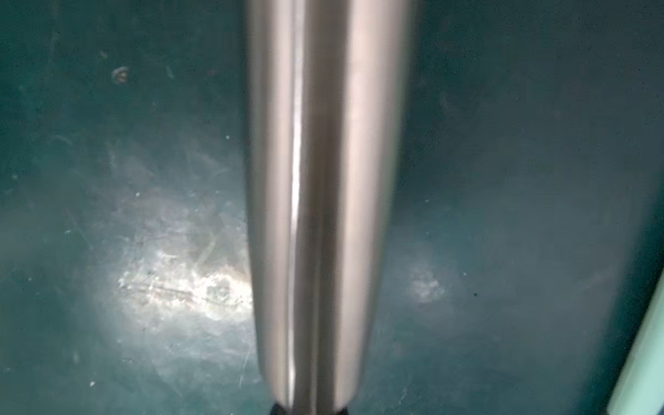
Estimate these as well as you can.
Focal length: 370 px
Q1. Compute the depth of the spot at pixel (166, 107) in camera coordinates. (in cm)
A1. 10.6 cm.

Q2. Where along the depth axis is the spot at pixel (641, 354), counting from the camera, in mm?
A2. 132 mm.

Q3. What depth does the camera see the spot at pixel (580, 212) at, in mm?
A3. 120 mm.

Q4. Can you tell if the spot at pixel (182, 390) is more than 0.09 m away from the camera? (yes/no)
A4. Yes.

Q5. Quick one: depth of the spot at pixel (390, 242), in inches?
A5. 4.9 in.

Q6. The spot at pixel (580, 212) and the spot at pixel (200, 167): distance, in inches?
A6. 4.6 in.

